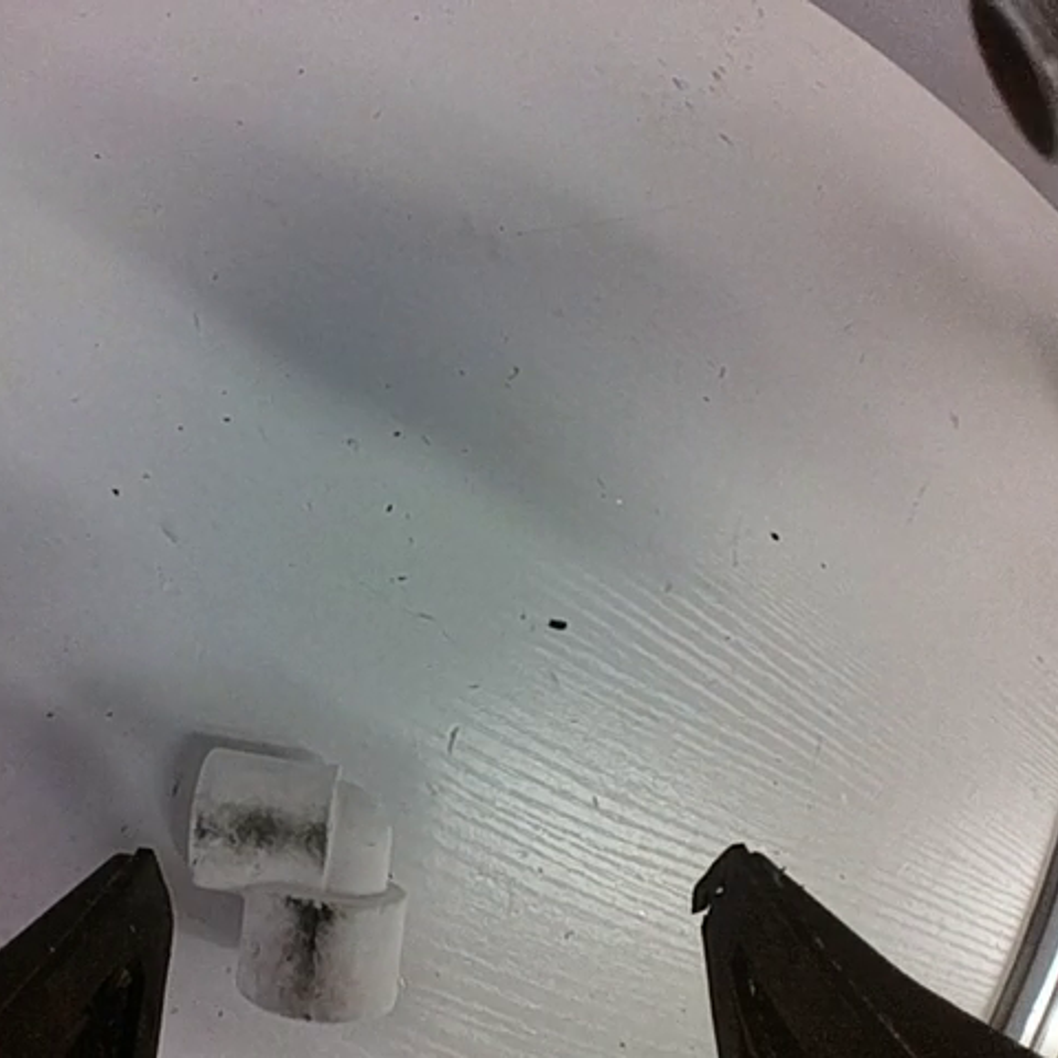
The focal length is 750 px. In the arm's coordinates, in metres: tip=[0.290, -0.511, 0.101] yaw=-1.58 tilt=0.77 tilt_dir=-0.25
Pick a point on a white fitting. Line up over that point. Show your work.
White fitting: pixel (320, 953)
Where the gripper would land: (378, 832)
Gap right in the picture ≈ -0.015 m
Gap up in the picture ≈ -0.026 m
Picture right, in the arm's axes = (cos(yaw), sin(yaw)) = (cos(-1.58), sin(-1.58)) = (-0.009, -1.000)
Picture up, in the arm's axes = (-sin(yaw), cos(yaw)) = (1.000, -0.009)
Move = gap right × picture right + gap up × picture up = -0.015 × (-0.009, -1.000) + (-0.026) × (1.000, -0.009) = (-0.026, 0.015) m
New position = tip + move = (0.290, -0.511) + (-0.026, 0.015) = (0.264, -0.496) m
Distance to move = √((-0.026)² + 0.015²) = 0.030 m
Already lined up (within 0.02 m)? 0.030 ≥ 0.02, so no
